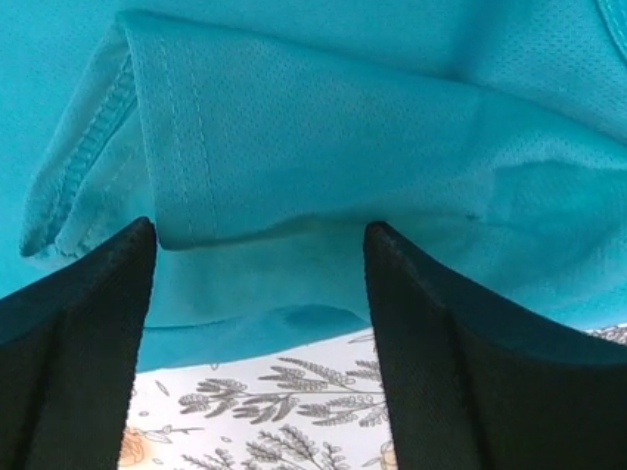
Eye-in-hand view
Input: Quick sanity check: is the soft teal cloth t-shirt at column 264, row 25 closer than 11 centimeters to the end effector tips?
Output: Yes
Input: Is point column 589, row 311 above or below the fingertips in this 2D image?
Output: Below
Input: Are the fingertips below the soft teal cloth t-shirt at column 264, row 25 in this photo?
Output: Yes
